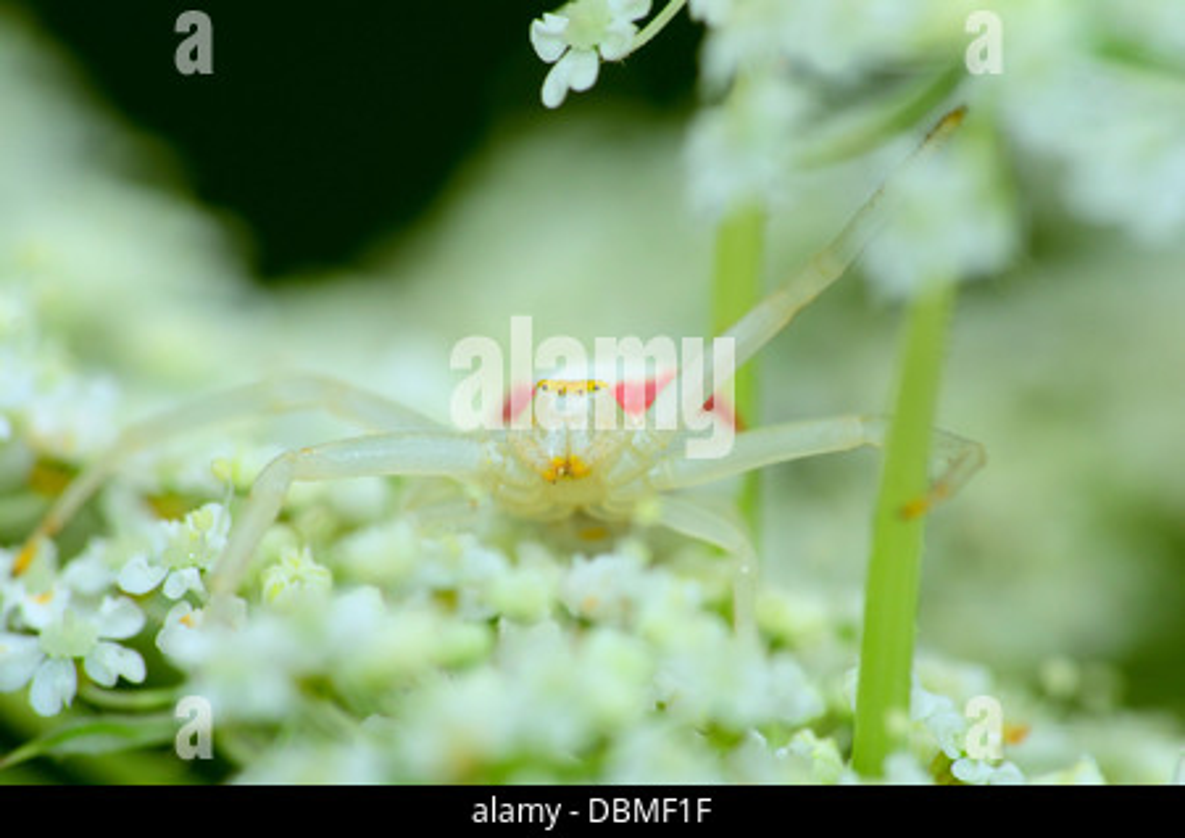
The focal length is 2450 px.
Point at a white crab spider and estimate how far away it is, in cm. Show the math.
Pixel: (551, 444)
Edges: (46, 515), (970, 444)
Span in pixels = √((970 − 46)² + (515 − 444)²) = 927 px
Actual span ≈ 2.4 cm
Distance from the camera = focal length × actual span / span in pixels = 2450 × 2.4 / 927 = 6.3 cm
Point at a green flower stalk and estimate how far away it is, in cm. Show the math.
Pixel: (901, 533)
Edges: (870, 776), (938, 280)
Span in pixels = √((938 − 870)² + (776 − 280)²) = 501 px
Actual span ≈ 1.1 cm
Distance from the camera = focal length × actual span / span in pixels = 2450 × 1.1 / 501 = 5.4 cm
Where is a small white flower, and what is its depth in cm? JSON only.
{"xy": [180, 554], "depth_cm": 5.8}
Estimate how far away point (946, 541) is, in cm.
8.6
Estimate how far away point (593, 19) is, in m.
0.057
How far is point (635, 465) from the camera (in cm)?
6.5
